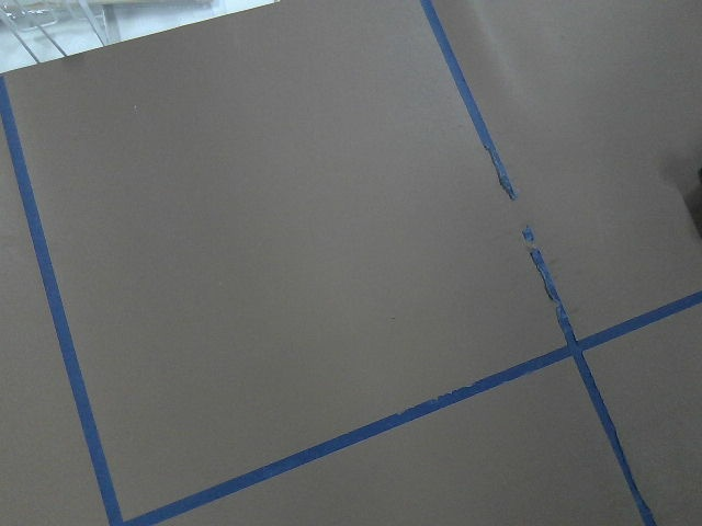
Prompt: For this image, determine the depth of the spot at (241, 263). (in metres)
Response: About 0.440 metres.

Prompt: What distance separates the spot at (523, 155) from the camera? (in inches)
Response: About 19.1 inches.

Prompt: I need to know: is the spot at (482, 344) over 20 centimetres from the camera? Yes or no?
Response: Yes.

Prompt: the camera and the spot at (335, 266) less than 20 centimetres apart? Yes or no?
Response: No.

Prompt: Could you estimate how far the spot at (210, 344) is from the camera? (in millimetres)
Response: About 424 millimetres.

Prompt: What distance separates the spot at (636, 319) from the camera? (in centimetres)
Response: About 46.3 centimetres.

